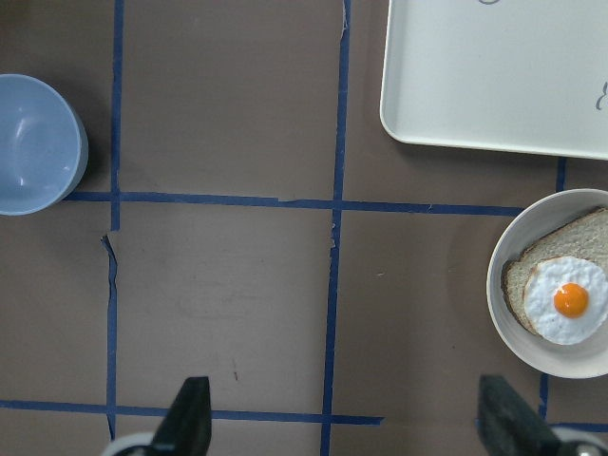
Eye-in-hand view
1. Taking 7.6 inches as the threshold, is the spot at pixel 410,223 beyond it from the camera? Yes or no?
yes
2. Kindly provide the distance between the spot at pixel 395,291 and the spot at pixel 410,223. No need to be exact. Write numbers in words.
three inches
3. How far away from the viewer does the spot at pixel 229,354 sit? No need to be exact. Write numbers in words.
nineteen inches
